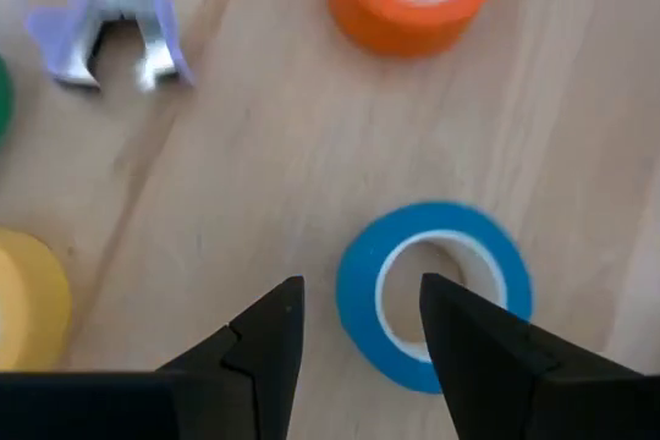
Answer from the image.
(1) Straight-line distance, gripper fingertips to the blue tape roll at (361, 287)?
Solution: 0.6 inches
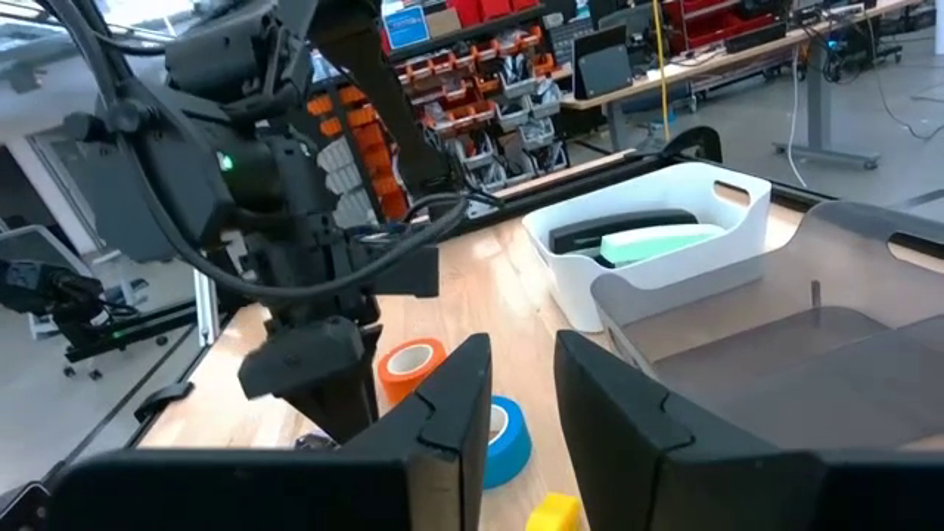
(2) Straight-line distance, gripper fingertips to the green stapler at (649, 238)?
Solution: 14.4 inches
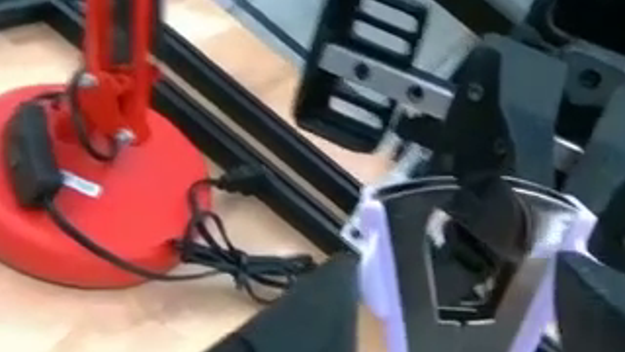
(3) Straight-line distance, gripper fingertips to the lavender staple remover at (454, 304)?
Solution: 1.1 inches
